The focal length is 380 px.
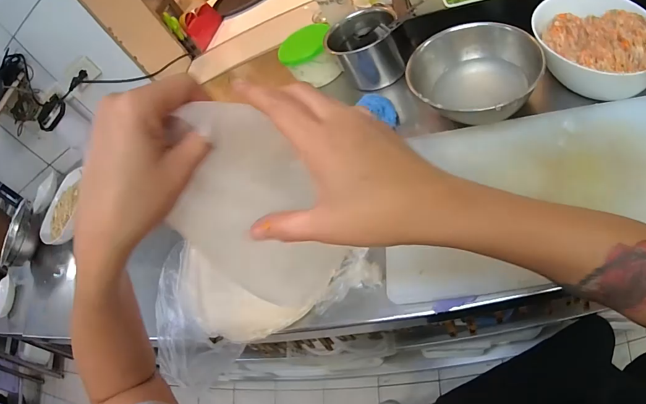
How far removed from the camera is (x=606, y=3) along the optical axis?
37.4cm

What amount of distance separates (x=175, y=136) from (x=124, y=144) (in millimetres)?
33

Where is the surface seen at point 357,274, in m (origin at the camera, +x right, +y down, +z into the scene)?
(0.036, 0.077, 0.399)

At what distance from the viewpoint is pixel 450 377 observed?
1.061 metres

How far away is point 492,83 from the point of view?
17.59 inches

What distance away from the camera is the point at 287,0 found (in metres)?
1.081

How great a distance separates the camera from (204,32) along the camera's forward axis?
107.9cm

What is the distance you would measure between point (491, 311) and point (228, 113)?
39.5 cm

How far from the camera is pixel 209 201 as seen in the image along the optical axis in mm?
253

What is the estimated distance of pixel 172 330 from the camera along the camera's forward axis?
0.470 m

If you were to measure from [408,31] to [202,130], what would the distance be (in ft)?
1.405

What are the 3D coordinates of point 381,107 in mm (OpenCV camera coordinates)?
(79, -131, 513)

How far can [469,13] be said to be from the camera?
21.12 inches

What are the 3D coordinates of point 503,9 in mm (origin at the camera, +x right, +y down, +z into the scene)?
(300, -343, 548)

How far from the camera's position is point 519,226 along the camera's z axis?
0.662 feet
